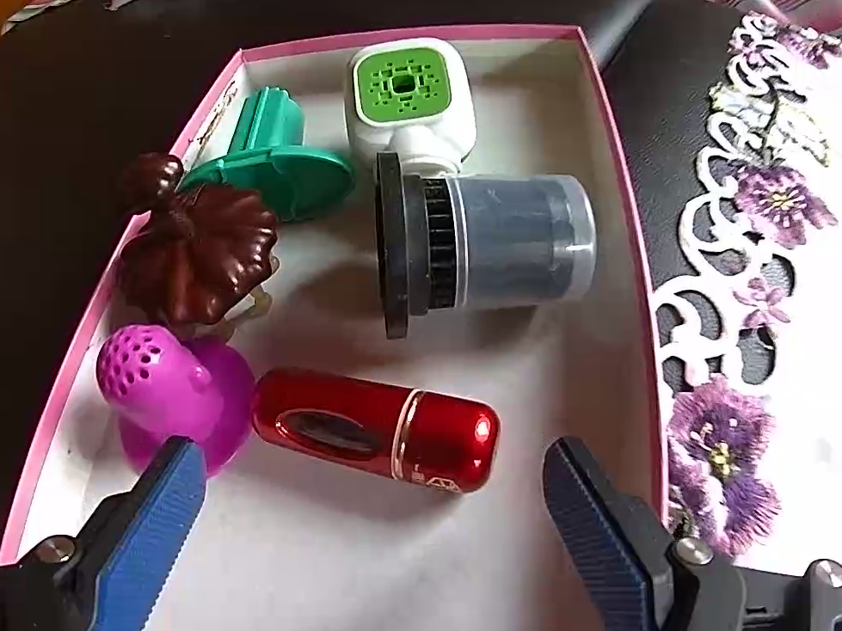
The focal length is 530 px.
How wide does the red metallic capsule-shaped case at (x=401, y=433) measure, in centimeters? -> 2.4
